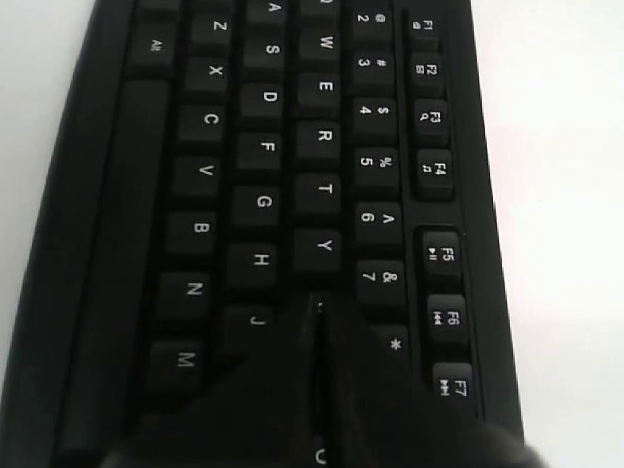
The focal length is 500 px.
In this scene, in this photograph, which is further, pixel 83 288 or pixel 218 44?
pixel 218 44

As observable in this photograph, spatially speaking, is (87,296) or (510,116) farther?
(510,116)

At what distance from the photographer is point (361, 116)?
166 mm

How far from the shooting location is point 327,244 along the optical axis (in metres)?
0.151

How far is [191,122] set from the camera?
163 millimetres

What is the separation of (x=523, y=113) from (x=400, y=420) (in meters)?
0.166

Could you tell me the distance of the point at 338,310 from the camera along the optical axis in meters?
0.105

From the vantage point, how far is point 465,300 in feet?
0.487

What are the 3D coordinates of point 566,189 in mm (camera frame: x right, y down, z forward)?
(94, -17, 187)

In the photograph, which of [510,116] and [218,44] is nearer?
[218,44]

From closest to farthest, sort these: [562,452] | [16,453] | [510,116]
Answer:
[16,453] < [562,452] < [510,116]

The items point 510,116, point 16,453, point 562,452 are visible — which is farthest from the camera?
point 510,116

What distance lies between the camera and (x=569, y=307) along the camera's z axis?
173 mm

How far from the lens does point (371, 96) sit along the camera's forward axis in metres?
0.171

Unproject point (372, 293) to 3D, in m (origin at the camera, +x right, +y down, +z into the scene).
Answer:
(0.018, 0.017, 0.146)

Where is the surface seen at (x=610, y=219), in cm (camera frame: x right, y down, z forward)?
(10.9, -0.5, 18.5)

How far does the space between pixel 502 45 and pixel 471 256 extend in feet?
0.339

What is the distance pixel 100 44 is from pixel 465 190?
13.5cm

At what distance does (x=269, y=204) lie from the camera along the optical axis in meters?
0.155

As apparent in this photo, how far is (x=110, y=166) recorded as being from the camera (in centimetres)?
15.9

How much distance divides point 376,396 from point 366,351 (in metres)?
0.016

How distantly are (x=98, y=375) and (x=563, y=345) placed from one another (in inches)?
5.67

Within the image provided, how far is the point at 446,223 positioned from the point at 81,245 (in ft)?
0.366
